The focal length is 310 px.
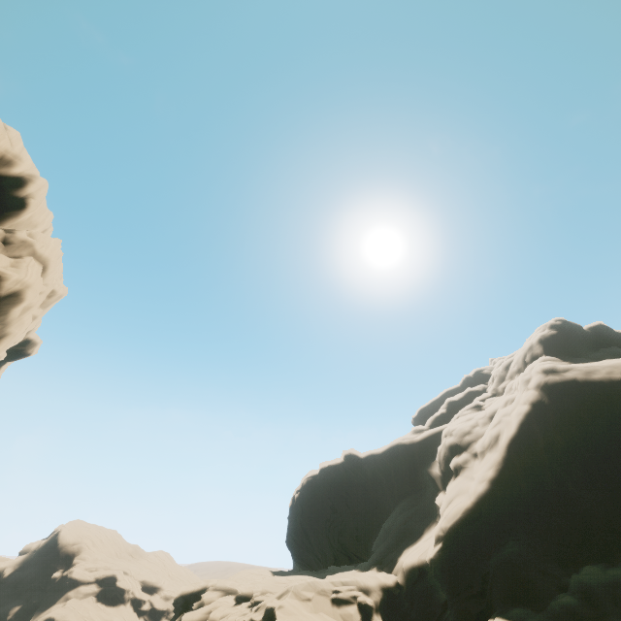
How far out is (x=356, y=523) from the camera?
36594mm

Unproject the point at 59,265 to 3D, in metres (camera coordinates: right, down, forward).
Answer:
(-24.93, -4.48, 30.86)

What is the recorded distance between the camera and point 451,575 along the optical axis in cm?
1866

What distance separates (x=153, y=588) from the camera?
69.0 metres

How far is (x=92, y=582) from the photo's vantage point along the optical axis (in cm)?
6338

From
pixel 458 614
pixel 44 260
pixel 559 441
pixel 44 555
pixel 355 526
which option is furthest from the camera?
pixel 44 555

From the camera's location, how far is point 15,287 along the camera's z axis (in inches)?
875

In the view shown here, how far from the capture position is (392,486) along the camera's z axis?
36500 mm

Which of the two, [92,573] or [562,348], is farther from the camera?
[92,573]

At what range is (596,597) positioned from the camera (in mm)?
14641

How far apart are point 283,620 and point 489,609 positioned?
10.9 m

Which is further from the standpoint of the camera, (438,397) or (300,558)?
(438,397)

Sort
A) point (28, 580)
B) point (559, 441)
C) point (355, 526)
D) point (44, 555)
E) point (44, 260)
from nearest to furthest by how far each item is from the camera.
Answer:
point (559, 441) → point (44, 260) → point (355, 526) → point (28, 580) → point (44, 555)

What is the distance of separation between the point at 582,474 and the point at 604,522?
8.28ft

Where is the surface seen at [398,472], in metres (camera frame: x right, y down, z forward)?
(10.26, 18.88, 36.28)

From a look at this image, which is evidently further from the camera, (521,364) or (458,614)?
(521,364)

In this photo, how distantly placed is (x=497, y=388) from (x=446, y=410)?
682cm

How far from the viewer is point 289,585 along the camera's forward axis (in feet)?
63.6

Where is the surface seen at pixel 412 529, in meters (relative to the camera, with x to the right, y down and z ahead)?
(8.79, 18.80, 26.67)

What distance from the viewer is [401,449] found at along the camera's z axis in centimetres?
3691

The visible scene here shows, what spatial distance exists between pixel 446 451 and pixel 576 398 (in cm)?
1203

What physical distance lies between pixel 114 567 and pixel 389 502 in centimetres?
6875

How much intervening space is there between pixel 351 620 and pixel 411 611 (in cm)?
440
